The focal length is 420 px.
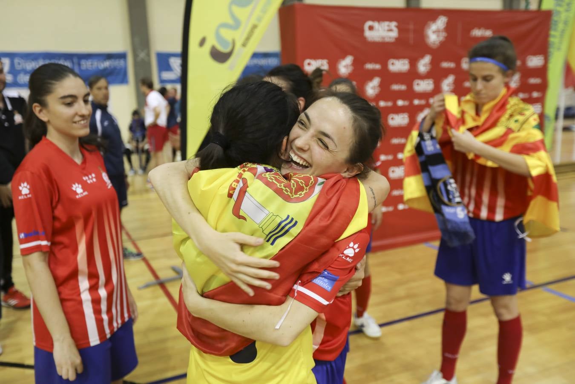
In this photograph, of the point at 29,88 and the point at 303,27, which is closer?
the point at 29,88

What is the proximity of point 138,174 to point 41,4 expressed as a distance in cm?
393

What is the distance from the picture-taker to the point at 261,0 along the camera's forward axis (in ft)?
7.79

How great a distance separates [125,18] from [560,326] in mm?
9663

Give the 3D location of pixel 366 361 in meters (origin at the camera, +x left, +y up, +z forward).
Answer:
(-0.45, -0.97, 2.41)

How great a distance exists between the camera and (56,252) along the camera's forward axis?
54.9 inches

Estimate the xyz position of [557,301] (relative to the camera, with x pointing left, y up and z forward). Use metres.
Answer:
(-1.94, -0.78, 3.03)

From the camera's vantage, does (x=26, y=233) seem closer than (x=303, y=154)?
No

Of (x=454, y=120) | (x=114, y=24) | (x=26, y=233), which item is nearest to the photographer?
(x=26, y=233)

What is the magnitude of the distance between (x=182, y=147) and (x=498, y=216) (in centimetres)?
161

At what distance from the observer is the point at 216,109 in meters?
0.91

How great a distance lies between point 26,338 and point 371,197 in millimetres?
2660

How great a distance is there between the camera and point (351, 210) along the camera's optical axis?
0.84 m

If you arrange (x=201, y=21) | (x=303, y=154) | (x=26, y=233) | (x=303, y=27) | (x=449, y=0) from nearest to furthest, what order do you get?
(x=303, y=154)
(x=26, y=233)
(x=201, y=21)
(x=303, y=27)
(x=449, y=0)

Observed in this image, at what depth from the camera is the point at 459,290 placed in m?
1.98

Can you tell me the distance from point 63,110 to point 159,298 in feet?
7.05

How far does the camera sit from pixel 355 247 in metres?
0.86

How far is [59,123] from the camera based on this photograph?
146 centimetres

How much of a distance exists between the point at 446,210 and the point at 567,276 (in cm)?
226

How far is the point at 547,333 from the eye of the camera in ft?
8.61

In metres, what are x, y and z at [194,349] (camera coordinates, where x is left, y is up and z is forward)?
(0.22, -0.38, 1.01)

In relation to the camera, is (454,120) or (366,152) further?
(454,120)

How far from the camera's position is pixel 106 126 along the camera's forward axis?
132 inches
